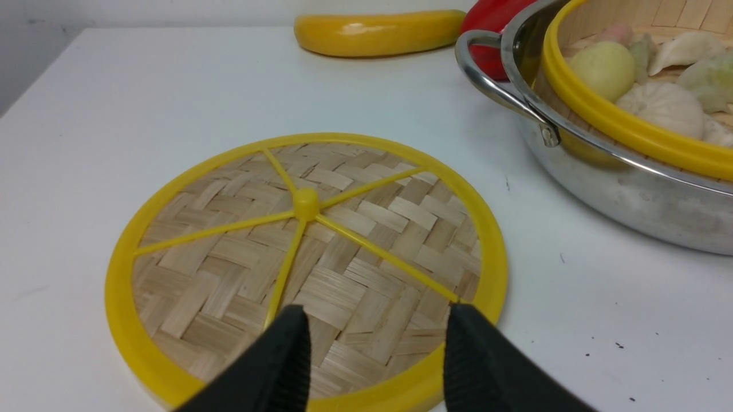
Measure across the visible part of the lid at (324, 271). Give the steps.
Physical span ≈ 21.4 cm
Endpoints: (110, 266), (506, 277)
Span in pixels = √((506 - 110)² + (277 - 266)²) = 396 px
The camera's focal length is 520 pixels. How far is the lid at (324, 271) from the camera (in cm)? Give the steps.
Distance from the camera = focal length · physical span / span in pixels = 520 · 21.4 / 396 = 28.1 cm
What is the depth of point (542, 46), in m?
0.35
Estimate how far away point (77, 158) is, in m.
0.38
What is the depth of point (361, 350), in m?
0.24
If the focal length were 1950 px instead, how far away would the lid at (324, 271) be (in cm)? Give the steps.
Distance from the camera = focal length · physical span / span in pixels = 1950 · 21.4 / 396 = 105.4 cm
